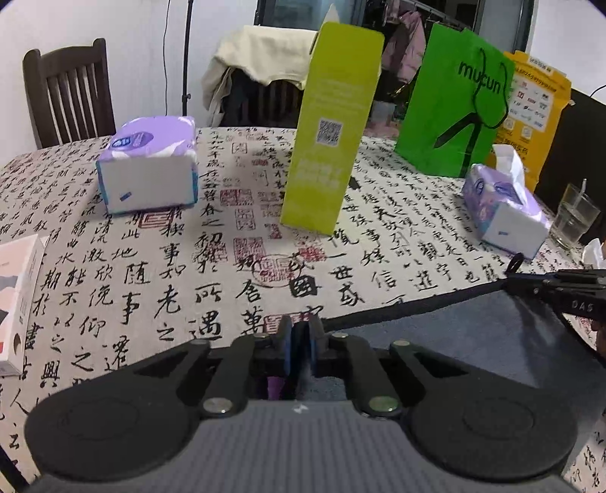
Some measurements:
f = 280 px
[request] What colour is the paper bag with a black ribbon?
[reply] Green
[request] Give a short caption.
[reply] Table with a calligraphy-print tablecloth
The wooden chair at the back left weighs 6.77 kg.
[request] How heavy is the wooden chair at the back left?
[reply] 6.77 kg
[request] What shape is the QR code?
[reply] Square
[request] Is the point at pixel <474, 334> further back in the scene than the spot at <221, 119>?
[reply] no
